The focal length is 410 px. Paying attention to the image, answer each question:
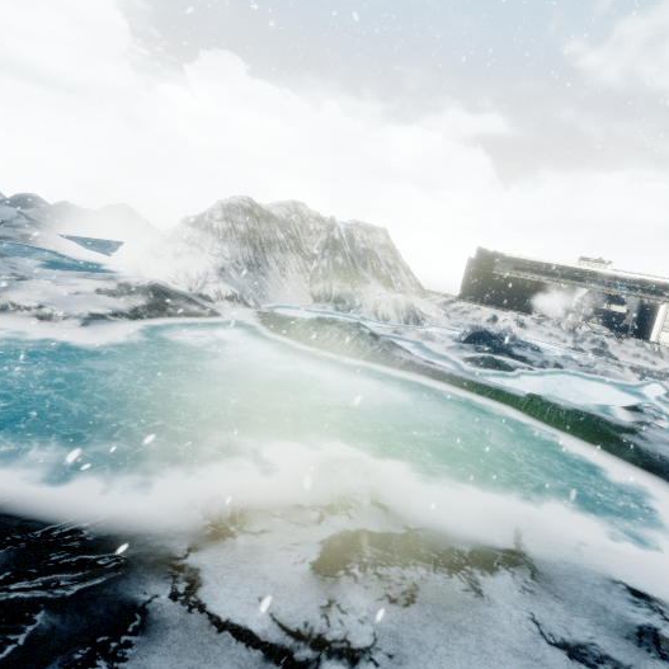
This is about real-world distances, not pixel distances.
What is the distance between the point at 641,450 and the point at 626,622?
614 cm

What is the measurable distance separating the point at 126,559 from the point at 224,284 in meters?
14.9

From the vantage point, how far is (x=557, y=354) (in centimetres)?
2089

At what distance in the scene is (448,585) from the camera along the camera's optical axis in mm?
3938

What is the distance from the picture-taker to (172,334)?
12.6 m

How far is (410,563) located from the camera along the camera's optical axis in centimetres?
418

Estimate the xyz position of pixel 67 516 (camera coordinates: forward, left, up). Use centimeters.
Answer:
(457, 280, -191)

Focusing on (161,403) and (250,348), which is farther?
(250,348)

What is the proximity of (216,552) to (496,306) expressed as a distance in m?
31.9

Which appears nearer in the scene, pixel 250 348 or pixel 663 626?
pixel 663 626

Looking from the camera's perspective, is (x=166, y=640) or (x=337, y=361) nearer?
(x=166, y=640)

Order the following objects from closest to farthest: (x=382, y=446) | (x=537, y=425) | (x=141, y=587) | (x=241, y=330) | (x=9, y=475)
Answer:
(x=141, y=587) < (x=9, y=475) < (x=382, y=446) < (x=537, y=425) < (x=241, y=330)

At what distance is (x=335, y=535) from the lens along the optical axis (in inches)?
181

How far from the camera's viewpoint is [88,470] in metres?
5.73

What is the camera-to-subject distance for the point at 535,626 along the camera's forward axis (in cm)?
365

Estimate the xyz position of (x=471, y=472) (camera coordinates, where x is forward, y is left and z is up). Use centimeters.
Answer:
(728, -249, -249)

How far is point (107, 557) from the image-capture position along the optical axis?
12.4ft

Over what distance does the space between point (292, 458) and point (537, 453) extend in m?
5.49

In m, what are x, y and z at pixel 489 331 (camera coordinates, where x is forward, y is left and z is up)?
(18.49, -7.24, 0.14)

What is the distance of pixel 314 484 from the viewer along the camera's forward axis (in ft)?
19.0

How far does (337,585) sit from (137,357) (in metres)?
8.14

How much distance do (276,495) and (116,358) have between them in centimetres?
638

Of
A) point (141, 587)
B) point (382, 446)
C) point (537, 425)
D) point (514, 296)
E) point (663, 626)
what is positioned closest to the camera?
point (141, 587)
